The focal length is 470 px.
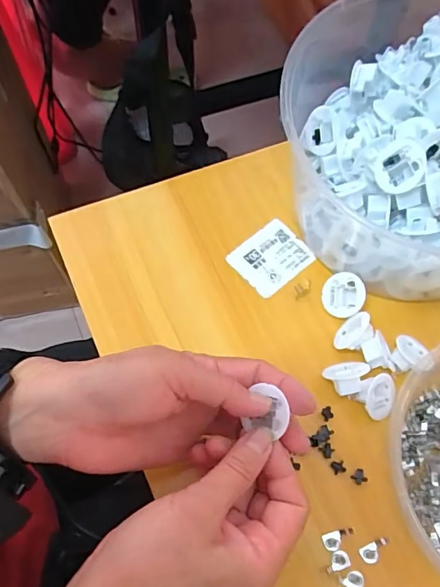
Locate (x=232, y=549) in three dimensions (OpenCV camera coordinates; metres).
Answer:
(0.006, 0.125, 0.209)

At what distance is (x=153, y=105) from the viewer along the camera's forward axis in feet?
2.449

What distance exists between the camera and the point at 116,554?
0.202 m

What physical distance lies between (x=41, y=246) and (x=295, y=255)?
0.478 m

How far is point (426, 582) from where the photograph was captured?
27.1 cm

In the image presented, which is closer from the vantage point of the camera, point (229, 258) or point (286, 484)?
point (286, 484)

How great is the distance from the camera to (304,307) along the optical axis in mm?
362

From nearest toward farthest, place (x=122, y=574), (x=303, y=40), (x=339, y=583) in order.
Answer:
(x=122, y=574) < (x=339, y=583) < (x=303, y=40)

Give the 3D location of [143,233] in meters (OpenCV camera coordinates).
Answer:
(-0.061, -0.045, 0.392)

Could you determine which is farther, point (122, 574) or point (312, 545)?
point (312, 545)

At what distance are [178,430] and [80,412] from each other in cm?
6.9

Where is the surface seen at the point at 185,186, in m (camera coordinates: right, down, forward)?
(-0.028, -0.085, 0.413)

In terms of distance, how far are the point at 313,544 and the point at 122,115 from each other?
0.692 metres

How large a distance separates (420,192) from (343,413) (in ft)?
0.535

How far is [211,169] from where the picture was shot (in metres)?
0.420

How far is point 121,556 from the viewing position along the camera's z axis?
0.656ft

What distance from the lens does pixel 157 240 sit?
39.1 centimetres

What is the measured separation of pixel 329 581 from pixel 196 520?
0.137 m

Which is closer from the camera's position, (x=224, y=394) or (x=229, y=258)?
(x=224, y=394)

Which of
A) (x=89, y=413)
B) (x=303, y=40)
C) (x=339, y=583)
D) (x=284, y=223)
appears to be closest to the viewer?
(x=89, y=413)

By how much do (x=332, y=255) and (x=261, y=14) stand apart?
1.177 meters

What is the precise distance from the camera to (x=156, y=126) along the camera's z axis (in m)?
0.806

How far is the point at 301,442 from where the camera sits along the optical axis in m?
0.250
